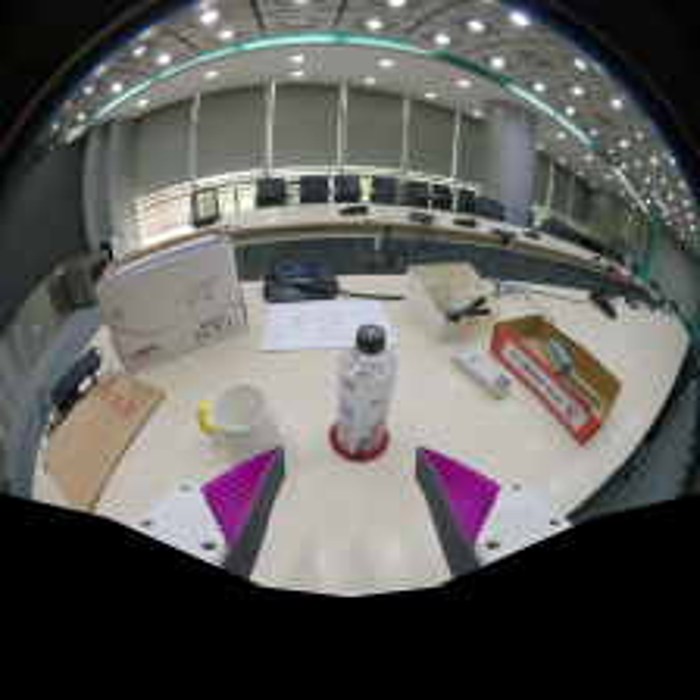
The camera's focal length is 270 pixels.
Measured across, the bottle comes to 59 millimetres.
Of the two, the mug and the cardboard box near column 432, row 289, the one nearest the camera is the mug.
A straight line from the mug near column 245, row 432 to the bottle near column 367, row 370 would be 167 millimetres long.
